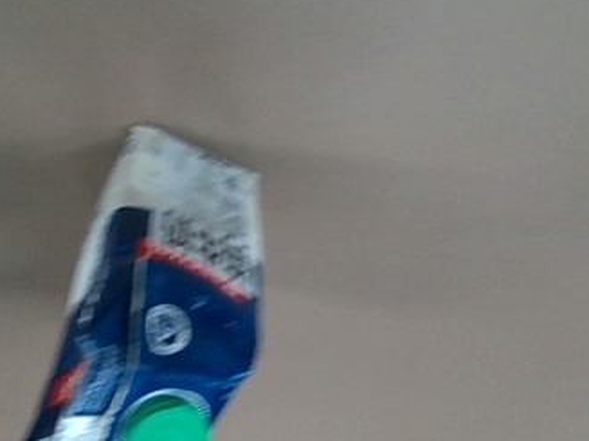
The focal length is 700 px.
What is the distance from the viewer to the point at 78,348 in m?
0.235

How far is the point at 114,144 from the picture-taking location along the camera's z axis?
1.327ft

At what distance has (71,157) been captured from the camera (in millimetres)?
404

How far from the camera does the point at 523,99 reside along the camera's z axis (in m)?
0.416

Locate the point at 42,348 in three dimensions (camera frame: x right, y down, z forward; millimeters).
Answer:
(-170, 86, 455)

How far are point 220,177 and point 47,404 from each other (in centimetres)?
17.5

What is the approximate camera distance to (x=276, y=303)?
45.8cm

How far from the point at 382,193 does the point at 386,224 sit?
0.021 metres

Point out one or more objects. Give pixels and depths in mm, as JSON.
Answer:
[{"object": "carton", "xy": [152, 323], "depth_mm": 243}]

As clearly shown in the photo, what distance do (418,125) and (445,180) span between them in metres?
0.040

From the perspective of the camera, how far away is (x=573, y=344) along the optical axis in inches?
19.49

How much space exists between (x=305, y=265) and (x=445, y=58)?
5.82 inches

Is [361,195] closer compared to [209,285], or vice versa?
[209,285]

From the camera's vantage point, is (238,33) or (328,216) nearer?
(238,33)

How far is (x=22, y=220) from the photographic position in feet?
1.368

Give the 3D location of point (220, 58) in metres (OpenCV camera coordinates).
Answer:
(-0.041, -0.087, 0.390)

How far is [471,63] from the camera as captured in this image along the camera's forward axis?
40.5 cm

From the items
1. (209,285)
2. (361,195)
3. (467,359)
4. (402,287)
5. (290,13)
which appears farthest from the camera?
(467,359)
